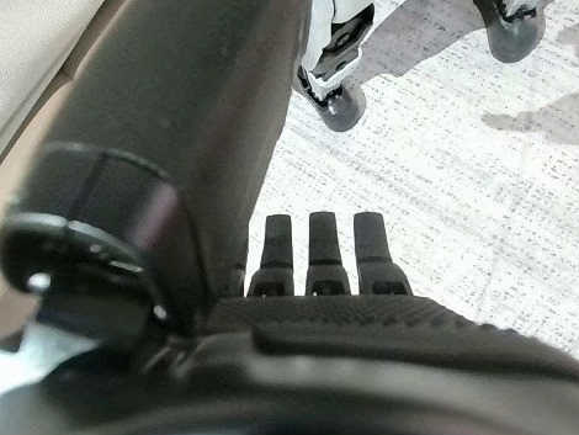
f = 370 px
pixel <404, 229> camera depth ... 57.5 cm.
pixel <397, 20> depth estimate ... 58.3 cm.
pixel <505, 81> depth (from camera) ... 54.9 cm.
